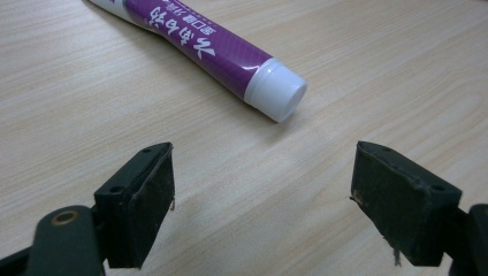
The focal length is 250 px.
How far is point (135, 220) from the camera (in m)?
0.064
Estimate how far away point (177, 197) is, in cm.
12.2
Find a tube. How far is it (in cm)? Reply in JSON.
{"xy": [250, 71], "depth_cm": 13.1}
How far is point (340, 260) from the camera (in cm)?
11.3
